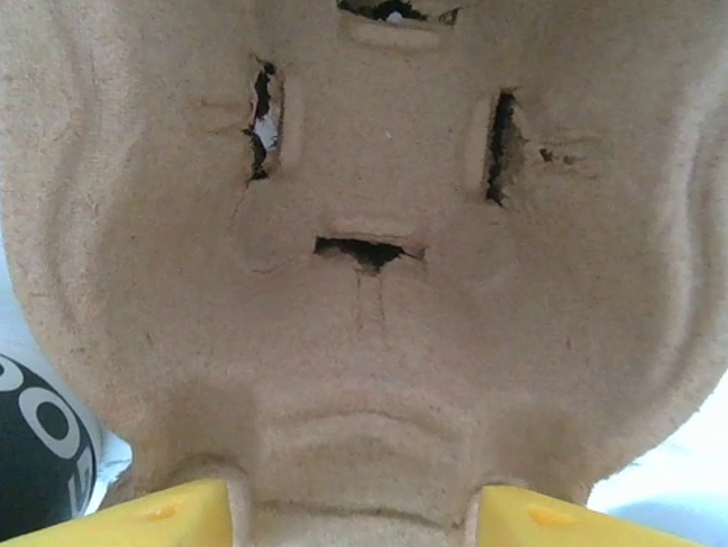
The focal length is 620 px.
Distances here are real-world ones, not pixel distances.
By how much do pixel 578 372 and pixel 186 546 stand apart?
62mm

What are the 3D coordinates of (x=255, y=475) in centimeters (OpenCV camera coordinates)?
(-1.6, 3.0, 9.1)

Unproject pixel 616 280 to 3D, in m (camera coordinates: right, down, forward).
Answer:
(0.038, 0.001, 0.094)

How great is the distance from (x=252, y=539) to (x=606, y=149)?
80 mm

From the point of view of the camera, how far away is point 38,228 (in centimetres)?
8.0

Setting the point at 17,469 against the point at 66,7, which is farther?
the point at 17,469

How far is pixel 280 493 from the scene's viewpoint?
0.091 metres

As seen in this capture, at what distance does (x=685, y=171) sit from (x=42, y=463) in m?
0.141

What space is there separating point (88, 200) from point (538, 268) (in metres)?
0.074

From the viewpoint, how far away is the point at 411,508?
0.091 m

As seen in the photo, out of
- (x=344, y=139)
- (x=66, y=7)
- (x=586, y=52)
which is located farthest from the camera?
(x=344, y=139)

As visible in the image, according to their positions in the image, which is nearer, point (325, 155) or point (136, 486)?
point (136, 486)

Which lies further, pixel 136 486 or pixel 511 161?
pixel 511 161

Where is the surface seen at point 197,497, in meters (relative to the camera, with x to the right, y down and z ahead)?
(-0.022, 0.030, 0.082)

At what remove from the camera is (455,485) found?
9.1 centimetres

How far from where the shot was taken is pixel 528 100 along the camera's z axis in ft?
0.369

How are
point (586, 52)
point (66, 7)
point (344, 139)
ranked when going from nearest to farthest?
point (66, 7) → point (586, 52) → point (344, 139)

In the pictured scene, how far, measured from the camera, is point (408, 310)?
10.9 cm

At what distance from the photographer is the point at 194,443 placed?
93 millimetres

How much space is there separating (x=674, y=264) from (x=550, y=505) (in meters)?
0.037

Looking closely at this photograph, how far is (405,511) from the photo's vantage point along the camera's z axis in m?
0.091

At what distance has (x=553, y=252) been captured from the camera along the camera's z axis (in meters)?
0.107

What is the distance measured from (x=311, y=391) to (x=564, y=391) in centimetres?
3.9
